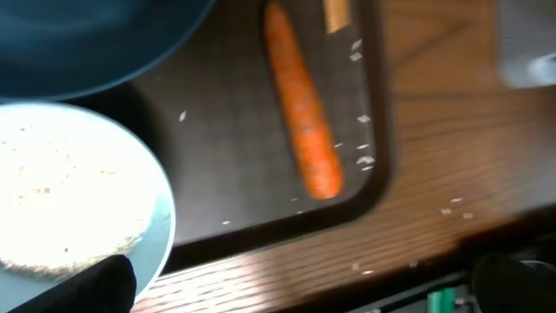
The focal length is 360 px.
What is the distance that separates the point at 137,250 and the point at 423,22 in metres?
0.264

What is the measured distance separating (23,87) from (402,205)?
0.263 metres

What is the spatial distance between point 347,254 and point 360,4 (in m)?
0.191

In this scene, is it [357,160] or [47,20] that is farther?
[357,160]

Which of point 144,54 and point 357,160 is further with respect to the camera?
point 357,160

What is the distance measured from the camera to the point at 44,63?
0.203 meters

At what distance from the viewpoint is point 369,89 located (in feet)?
0.879

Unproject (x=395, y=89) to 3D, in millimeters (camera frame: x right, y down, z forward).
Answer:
(93, -53, 277)

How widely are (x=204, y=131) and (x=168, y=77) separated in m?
0.041

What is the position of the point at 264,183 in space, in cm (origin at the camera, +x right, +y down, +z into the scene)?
(-0.9, 1.9, 25.7)

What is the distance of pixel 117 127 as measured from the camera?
18.5 centimetres

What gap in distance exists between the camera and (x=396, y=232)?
0.296m

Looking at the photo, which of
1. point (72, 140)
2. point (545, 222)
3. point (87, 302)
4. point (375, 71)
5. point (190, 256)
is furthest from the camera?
point (545, 222)

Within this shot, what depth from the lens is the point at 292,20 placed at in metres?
0.246

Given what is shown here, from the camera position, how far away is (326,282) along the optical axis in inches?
11.20

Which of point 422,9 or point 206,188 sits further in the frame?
point 422,9

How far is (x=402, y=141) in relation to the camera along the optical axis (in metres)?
0.286

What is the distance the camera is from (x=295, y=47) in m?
0.233

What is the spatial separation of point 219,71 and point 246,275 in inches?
5.73

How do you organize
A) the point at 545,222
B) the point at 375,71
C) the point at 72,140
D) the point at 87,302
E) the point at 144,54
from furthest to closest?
1. the point at 545,222
2. the point at 375,71
3. the point at 72,140
4. the point at 144,54
5. the point at 87,302

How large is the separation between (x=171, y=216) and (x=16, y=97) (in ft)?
0.300

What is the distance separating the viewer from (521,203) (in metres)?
0.330

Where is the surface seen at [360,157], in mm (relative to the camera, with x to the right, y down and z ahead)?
(64, 0, 274)
